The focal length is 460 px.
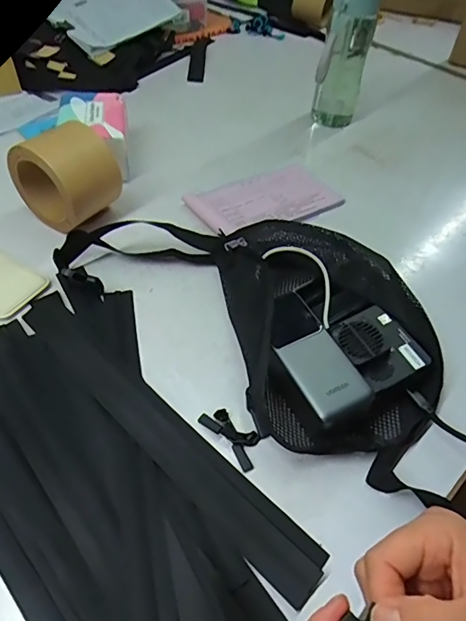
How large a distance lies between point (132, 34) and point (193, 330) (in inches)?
25.29

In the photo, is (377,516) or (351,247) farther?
(351,247)

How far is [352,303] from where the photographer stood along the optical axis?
464mm

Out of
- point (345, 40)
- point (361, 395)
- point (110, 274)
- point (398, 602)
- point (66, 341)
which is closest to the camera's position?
point (398, 602)

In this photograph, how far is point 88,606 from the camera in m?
0.301

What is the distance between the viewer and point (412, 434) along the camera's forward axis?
0.390 meters

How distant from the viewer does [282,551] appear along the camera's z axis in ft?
1.102

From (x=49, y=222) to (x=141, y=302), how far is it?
17.0 cm

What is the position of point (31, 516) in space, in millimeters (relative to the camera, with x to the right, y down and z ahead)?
(-147, 151, 336)

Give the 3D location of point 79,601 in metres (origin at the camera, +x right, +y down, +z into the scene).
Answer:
(-0.101, 0.192, 0.303)

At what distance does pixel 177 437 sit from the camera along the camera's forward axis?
385 millimetres

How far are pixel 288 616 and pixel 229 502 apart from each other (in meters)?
0.084

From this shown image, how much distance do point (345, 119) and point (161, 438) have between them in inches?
25.03

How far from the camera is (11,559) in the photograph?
0.321 meters

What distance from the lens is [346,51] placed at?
0.675 metres

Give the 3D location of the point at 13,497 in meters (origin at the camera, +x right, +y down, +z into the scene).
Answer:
(-0.165, 0.140, 0.344)

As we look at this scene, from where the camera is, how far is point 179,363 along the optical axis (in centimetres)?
44.1

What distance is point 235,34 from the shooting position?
100.5cm

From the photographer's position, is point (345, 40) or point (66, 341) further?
point (345, 40)

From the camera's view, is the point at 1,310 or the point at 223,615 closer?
the point at 223,615

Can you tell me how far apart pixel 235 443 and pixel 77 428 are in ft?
0.432

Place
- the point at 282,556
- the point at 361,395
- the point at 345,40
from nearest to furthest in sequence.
the point at 282,556
the point at 361,395
the point at 345,40

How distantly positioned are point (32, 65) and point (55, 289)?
538mm
